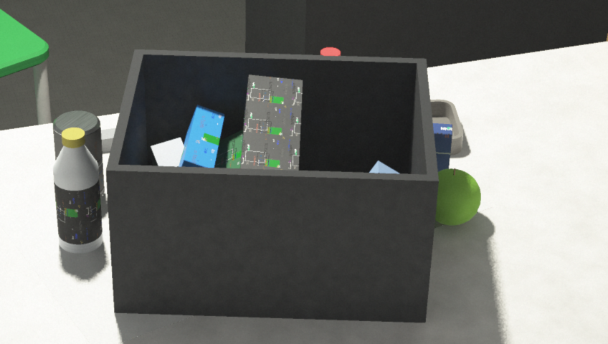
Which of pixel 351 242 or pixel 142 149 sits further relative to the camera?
pixel 142 149

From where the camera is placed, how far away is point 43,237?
78.75 inches

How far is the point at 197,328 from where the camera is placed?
184.8 cm

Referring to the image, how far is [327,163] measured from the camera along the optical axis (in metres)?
2.078

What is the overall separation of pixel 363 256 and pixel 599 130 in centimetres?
62.5

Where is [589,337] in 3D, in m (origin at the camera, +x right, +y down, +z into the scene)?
(0.364, 0.210, 1.854)

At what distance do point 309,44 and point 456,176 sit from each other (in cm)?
120.7

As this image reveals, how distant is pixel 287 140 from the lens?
6.105 feet

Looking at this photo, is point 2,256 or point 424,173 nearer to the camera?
point 424,173

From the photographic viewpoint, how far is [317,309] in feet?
6.101

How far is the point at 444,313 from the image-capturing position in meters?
1.886

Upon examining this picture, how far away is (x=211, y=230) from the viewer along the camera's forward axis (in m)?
1.794

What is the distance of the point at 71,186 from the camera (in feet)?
6.271

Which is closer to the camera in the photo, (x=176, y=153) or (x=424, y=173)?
(x=424, y=173)

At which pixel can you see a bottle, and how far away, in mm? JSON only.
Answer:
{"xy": [77, 195], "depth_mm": 1919}

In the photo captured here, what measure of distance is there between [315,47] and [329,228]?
1.436 m

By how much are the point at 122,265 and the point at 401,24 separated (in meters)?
1.529

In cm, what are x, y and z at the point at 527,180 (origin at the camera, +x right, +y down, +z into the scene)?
(32.9, 1.3, 214.8)
